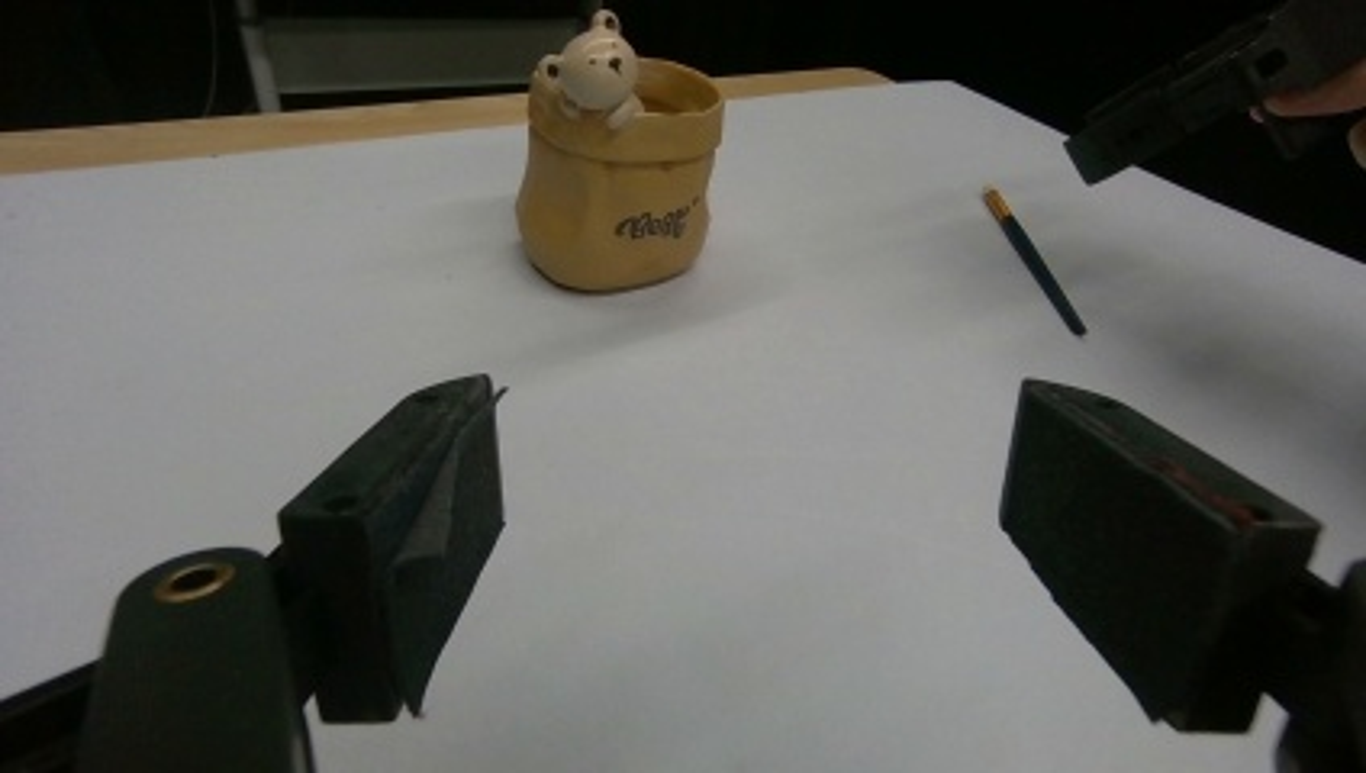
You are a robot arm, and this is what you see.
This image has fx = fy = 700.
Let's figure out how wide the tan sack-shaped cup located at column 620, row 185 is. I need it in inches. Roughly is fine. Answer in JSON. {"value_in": 3}
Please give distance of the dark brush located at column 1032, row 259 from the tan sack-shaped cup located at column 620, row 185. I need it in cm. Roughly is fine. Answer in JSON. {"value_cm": 24}
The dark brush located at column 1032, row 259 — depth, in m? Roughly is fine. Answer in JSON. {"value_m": 0.38}
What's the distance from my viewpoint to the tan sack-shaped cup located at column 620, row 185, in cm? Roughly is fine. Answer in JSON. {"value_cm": 27}
